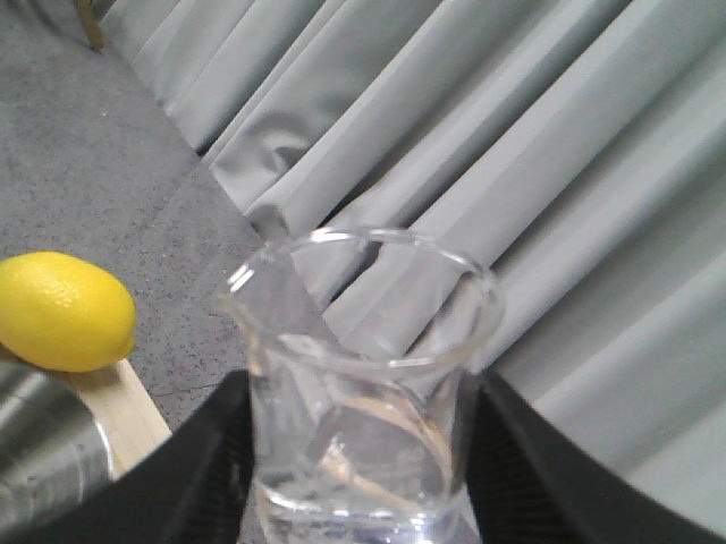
| less depth (the point at (211, 502) vs the point at (310, 118)) | The point at (211, 502) |
| closer: the point at (314, 347) or the point at (117, 203) | The point at (314, 347) |
| the point at (642, 377) depth value | 52.8 cm |
| estimated depth of the point at (449, 330) | 13.3 cm |
| the point at (574, 464) camera range | 7.9 cm |
| range the point at (117, 203) to the point at (449, 330) | 50.8 cm |
| the point at (314, 347) ↔ the point at (211, 502) distance | 8.3 cm |
